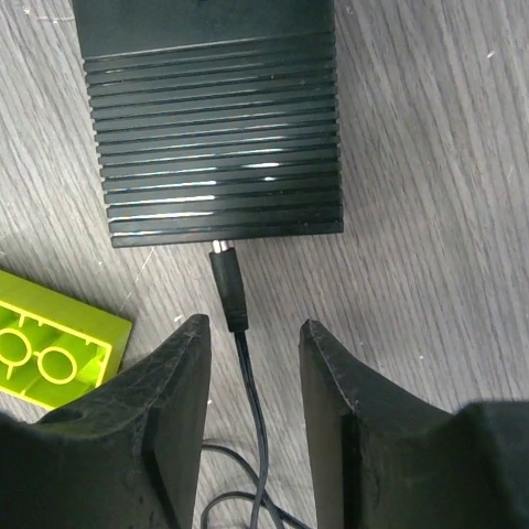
How far do I need to slide sideways to line up with the small black adapter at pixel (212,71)? Report lengths in cm.
1.0 centimeters left, approximately.
How far past the fingertips, in the pointing direction, is the small black adapter? Report lengths in cm.
About 3.2 centimeters, forward only.
